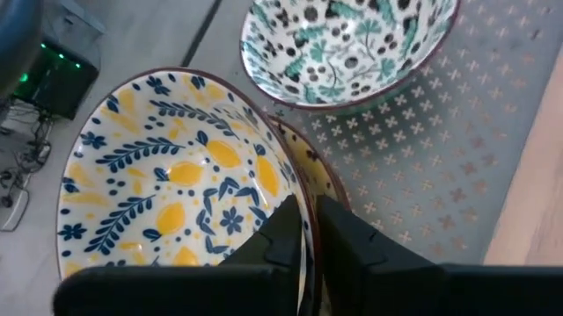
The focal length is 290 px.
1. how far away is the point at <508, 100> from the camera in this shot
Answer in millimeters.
156 millimeters
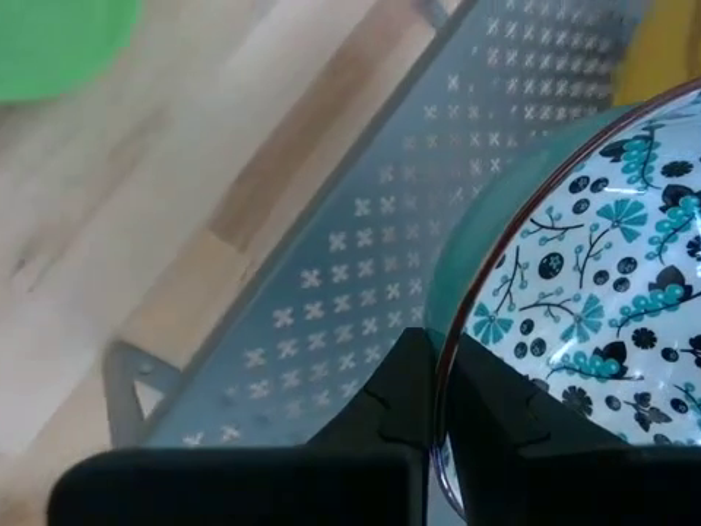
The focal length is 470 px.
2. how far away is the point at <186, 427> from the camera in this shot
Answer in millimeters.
153 millimeters
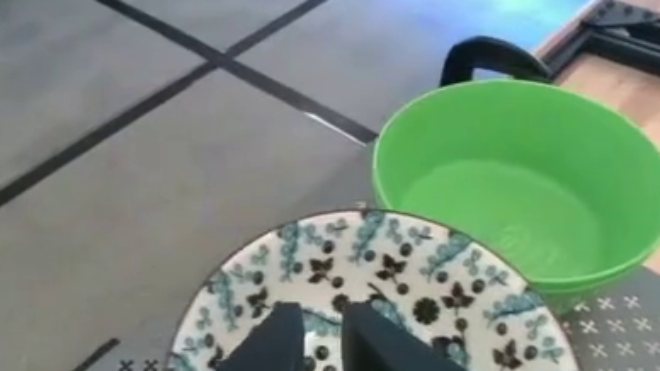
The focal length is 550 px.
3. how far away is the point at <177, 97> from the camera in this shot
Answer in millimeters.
2084 millimeters
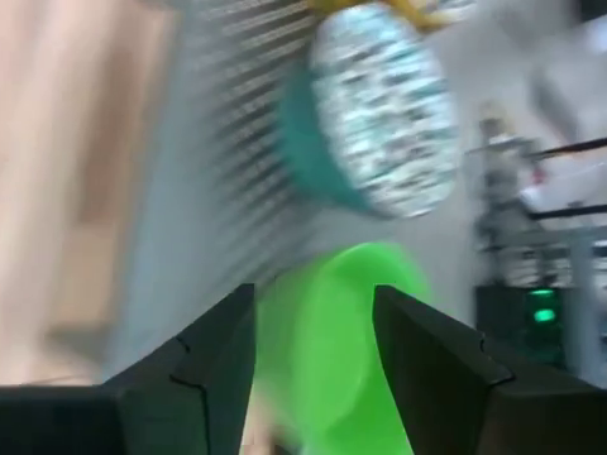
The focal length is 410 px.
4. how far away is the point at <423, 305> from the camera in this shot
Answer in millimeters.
92 millimeters
